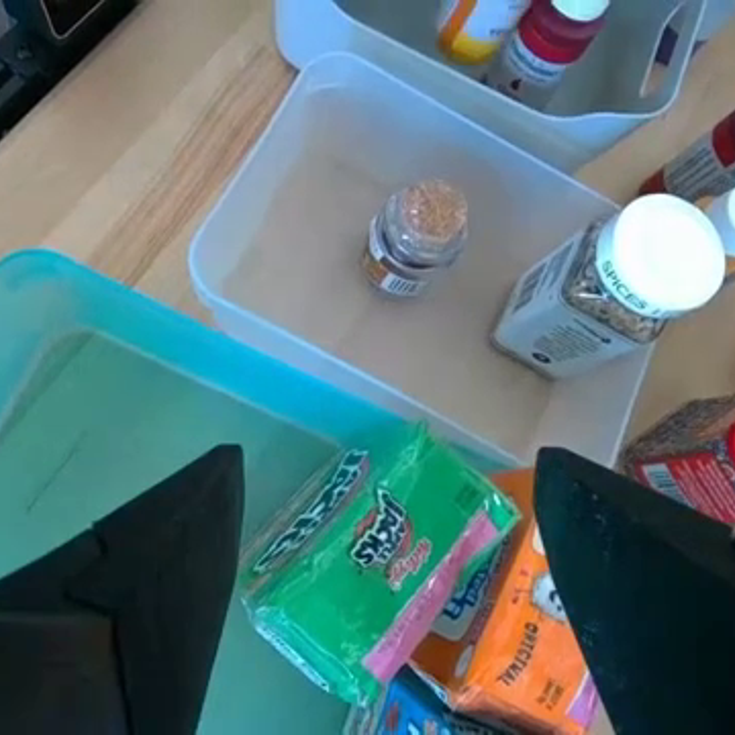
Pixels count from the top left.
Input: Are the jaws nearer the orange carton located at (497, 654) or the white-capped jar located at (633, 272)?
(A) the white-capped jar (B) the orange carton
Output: (B)
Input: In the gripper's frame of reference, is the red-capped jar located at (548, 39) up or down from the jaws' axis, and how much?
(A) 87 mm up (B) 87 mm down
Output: (A)
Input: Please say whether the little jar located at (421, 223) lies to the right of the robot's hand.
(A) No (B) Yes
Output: (B)
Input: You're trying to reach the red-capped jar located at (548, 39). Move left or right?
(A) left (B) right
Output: (B)
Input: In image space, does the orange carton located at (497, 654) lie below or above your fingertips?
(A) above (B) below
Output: (B)
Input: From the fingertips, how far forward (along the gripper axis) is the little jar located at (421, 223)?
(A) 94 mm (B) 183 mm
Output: (B)
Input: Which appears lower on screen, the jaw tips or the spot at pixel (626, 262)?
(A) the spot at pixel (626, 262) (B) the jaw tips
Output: (B)
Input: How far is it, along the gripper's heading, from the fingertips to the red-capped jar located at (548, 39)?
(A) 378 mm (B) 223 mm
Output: (B)
